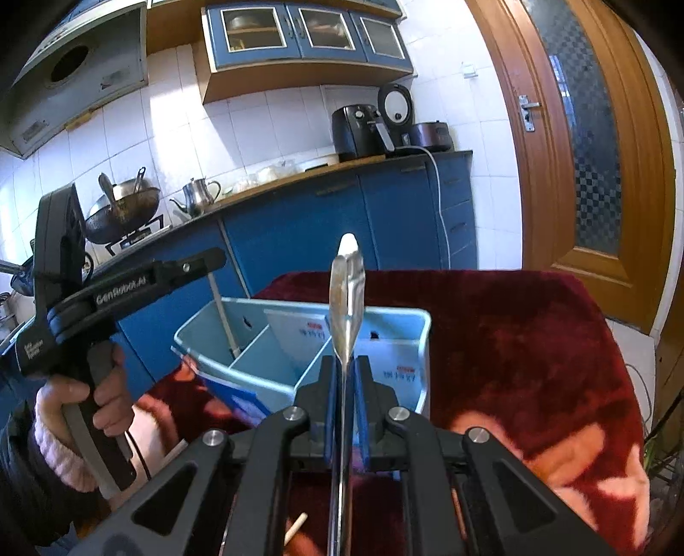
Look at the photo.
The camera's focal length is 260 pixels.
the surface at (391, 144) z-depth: 37.7 in
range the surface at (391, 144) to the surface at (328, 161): 10.9 in
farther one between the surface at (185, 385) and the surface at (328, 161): the surface at (328, 161)
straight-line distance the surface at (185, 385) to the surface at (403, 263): 36.0 in
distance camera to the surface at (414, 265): 42.8 in
